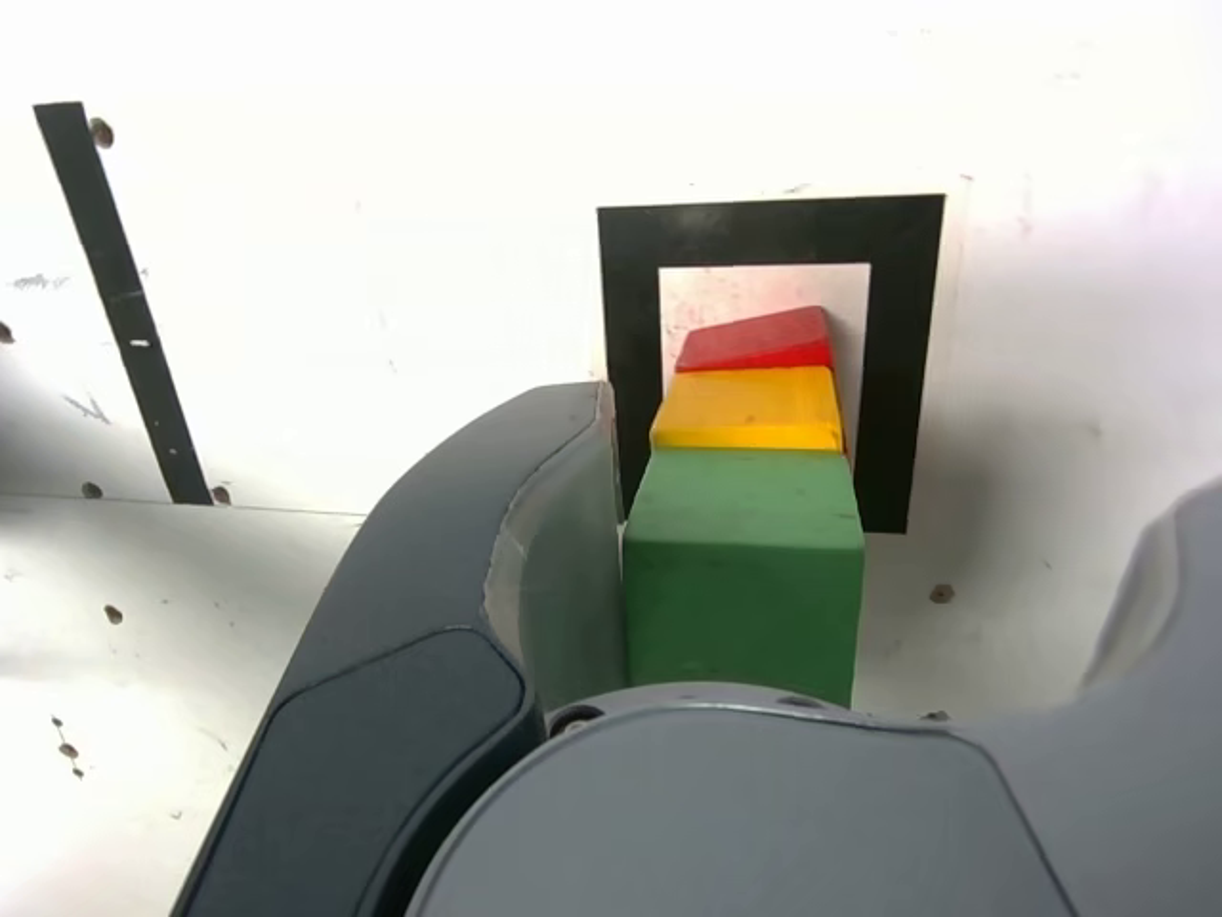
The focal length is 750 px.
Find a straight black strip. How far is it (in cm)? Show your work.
Position in the image: (62, 123)
Opposite edges: (57, 104), (190, 503)
Size in pixels = sqrt((190 - 57)^2 + (503 - 104)^2) = 421 px
True size: about 14.9 cm
Depth = focal length * true size / size in pixels = 750 * 14.9 / 421 = 26.5 cm
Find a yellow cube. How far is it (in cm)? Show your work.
Position in the image: (728, 409)
Opposite edges: (661, 408), (837, 408)
Size in pixels = 837 - 661 = 176 px
True size: about 4.1 cm
Depth = focal length * true size / size in pixels = 750 * 4.1 / 176 = 17.5 cm
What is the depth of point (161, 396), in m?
0.287
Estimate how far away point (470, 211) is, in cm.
23.2
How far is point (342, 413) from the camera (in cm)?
27.3
